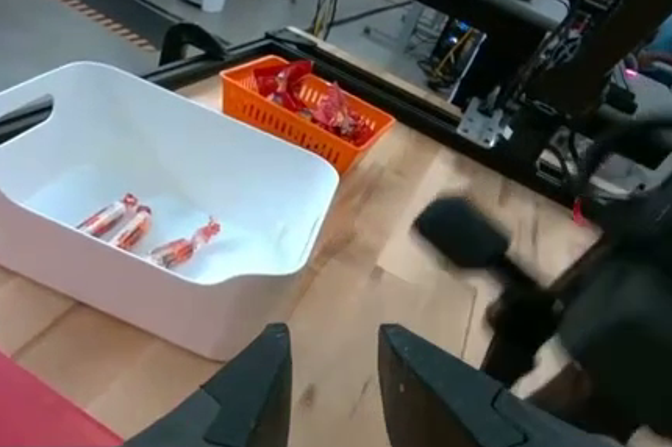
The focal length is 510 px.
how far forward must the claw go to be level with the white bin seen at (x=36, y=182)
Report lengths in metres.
0.233 metres
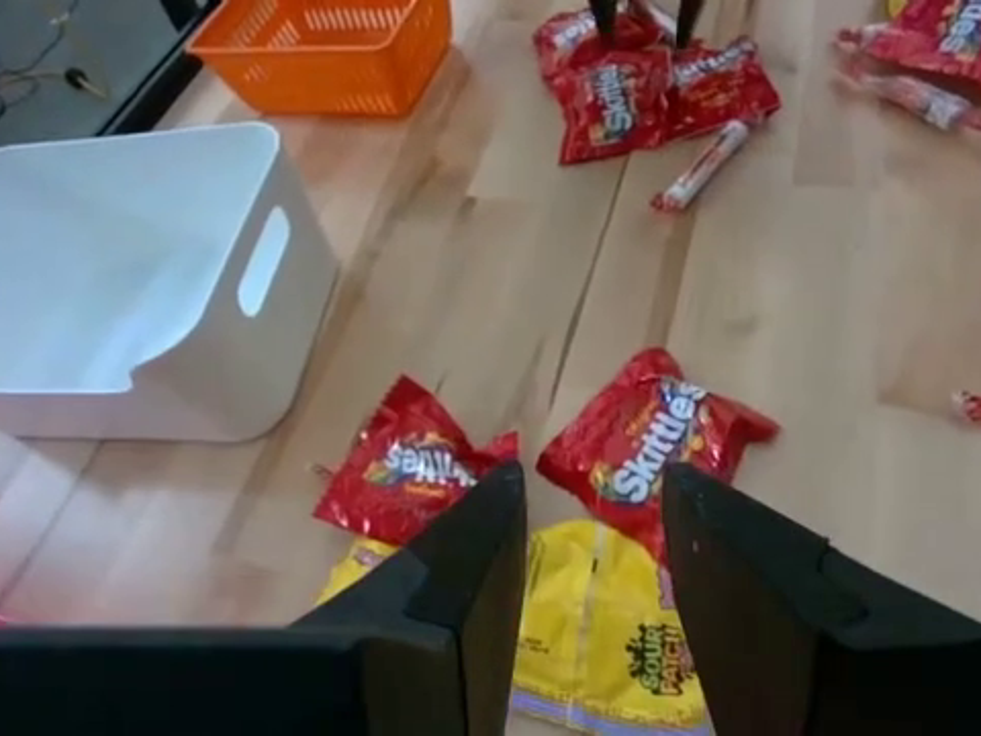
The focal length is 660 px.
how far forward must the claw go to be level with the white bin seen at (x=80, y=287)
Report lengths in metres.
0.284 metres
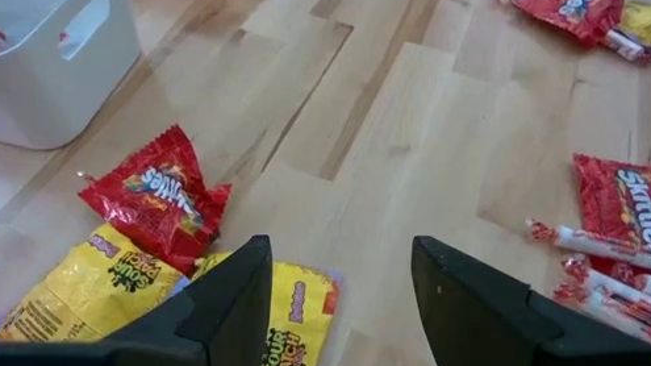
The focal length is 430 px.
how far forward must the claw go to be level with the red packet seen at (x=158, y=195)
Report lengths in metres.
0.128 metres
